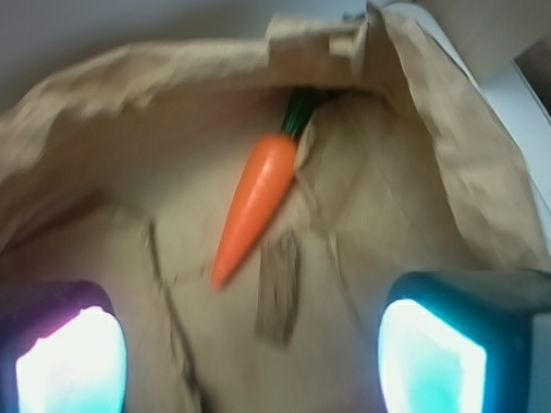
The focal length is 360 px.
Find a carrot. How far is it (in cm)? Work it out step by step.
Position in the image: (259, 205)
Edge pixels: (241, 178), (284, 196)
Apparent size = sqrt((284 - 241)^2 + (196 - 178)^2) = 47 px
Real size: about 2.8 cm
Distance from the camera = focal length * real size / apparent size = 360 * 2.8 / 47 = 21.4 cm
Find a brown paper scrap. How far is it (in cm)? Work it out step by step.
Position in the image: (280, 286)
Edge pixels: (275, 343), (282, 234)
Apparent size = sqrt((282 - 275)^2 + (343 - 234)^2) = 109 px
Real size: about 6.3 cm
Distance from the camera = focal length * real size / apparent size = 360 * 6.3 / 109 = 20.8 cm
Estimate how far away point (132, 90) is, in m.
0.148
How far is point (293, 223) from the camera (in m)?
0.223
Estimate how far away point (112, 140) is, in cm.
21.1
